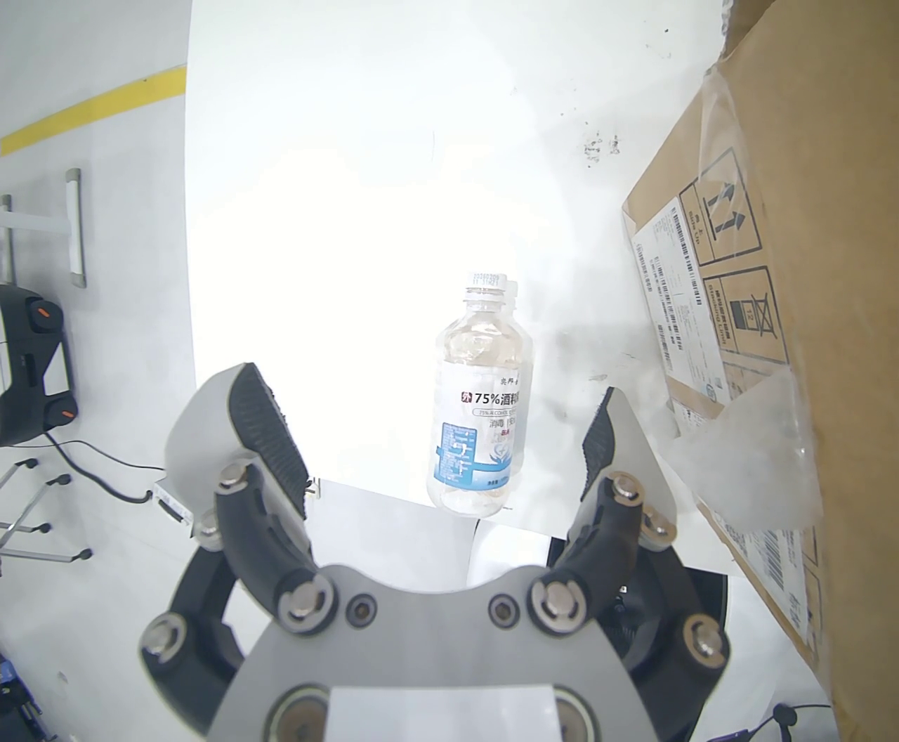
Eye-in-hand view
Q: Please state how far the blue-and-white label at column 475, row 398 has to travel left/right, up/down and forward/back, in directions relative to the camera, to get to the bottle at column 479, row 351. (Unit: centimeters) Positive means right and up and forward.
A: +0.2, +3.1, +0.1
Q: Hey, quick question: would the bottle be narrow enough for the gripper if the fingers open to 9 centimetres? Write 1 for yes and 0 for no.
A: 1
